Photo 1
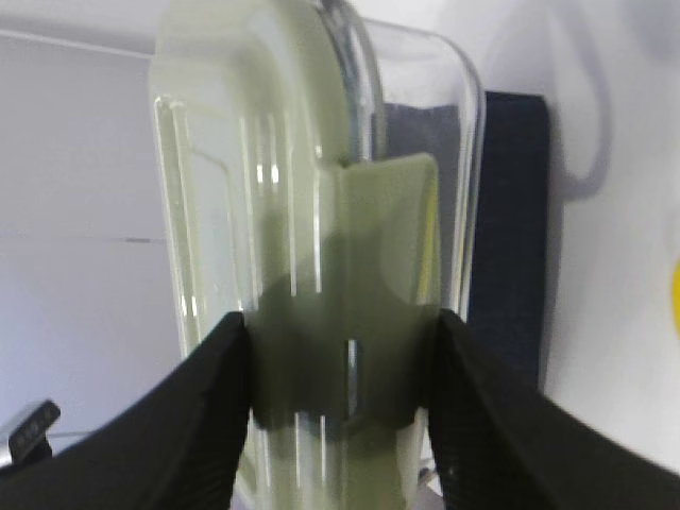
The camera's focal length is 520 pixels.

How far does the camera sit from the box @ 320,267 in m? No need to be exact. 0.09 m.
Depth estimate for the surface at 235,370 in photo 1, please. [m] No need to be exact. 0.10 m.
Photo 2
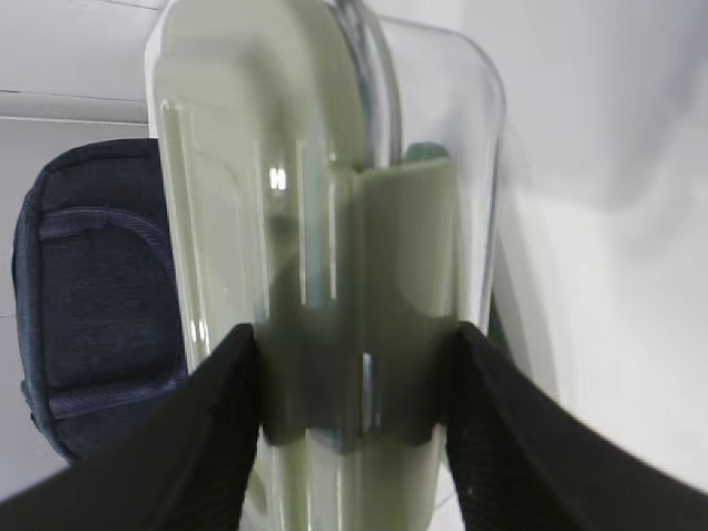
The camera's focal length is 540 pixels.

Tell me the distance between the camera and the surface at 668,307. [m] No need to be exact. 0.20 m.
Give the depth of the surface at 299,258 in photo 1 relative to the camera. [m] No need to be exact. 0.10 m.
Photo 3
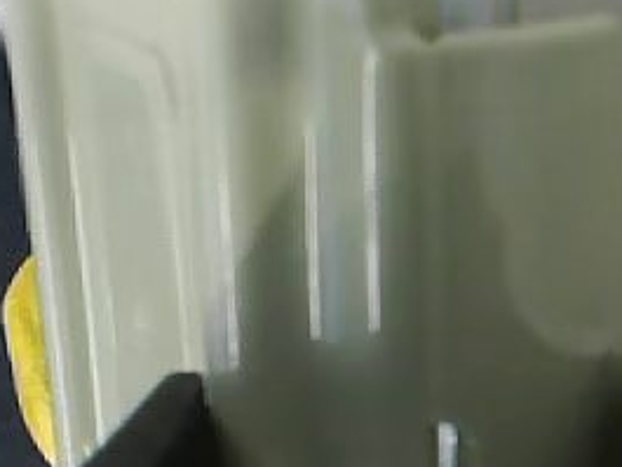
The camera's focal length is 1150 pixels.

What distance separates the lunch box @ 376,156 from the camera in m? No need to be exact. 0.09 m.
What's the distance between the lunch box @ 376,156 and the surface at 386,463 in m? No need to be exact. 0.03 m.
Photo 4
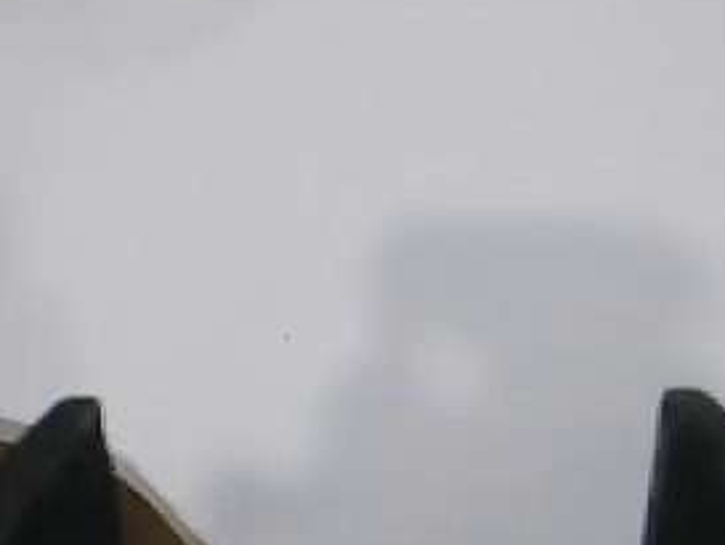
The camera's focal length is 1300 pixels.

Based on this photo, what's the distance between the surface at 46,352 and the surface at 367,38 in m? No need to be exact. 0.16 m.
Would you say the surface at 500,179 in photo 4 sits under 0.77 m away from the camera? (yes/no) Yes.
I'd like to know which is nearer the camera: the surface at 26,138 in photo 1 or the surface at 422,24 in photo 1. The surface at 422,24 in photo 1.
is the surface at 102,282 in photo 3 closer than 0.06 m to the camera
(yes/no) No.
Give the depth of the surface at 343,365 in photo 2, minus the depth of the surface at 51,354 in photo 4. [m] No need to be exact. -0.30 m.
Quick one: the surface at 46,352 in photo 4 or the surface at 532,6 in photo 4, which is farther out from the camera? The surface at 532,6 in photo 4.
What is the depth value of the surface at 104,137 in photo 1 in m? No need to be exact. 0.77 m.
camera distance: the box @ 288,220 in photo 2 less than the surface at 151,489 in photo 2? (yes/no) No.
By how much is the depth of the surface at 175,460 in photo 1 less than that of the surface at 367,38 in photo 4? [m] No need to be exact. 0.40 m.
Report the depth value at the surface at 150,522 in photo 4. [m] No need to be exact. 0.39 m.
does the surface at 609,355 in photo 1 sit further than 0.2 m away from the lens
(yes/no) Yes.
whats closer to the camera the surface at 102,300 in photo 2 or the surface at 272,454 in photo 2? The surface at 272,454 in photo 2.
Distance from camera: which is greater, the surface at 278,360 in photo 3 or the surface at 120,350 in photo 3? The surface at 120,350 in photo 3.
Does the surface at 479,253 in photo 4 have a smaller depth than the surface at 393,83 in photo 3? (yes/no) No.
